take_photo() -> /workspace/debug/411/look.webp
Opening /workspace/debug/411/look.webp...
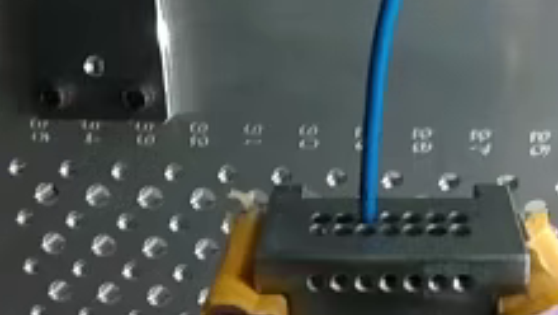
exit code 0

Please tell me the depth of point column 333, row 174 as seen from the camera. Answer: 27.2 cm
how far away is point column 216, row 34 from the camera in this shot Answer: 26.5 cm
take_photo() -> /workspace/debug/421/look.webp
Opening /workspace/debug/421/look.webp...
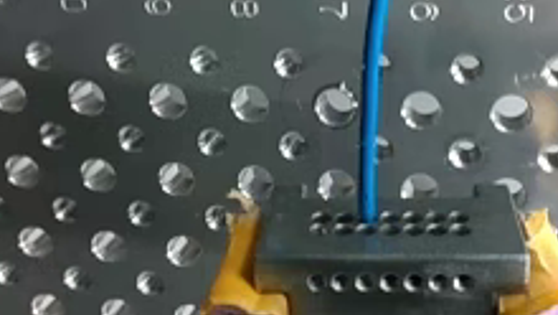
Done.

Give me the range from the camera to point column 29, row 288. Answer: 21.6 cm
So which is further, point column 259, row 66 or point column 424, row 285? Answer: point column 259, row 66
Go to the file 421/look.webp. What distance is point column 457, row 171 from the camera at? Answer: 17.2 cm
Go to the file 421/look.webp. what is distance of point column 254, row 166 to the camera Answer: 18.4 cm
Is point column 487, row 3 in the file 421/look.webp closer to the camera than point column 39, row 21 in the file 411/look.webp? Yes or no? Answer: yes
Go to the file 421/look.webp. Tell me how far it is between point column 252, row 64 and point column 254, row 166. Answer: 2.5 cm
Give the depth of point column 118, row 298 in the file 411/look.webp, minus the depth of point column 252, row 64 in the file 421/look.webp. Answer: 13.2 cm
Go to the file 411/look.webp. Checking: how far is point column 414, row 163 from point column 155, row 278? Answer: 10.9 cm
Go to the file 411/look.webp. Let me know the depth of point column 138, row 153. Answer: 28.6 cm
